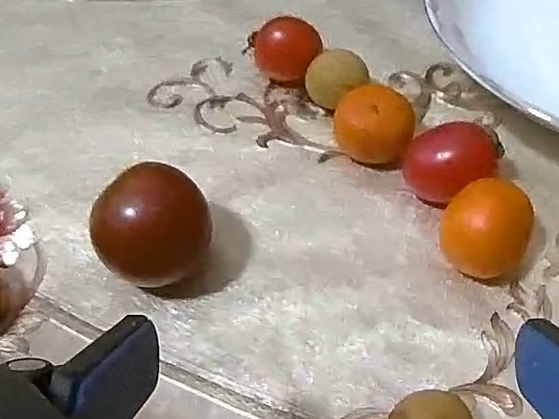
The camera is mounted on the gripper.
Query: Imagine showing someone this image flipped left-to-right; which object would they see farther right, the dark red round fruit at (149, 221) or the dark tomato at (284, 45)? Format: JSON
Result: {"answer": "the dark red round fruit"}
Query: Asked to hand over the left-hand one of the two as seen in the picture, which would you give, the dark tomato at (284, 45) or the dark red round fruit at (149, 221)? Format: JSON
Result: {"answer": "the dark red round fruit"}
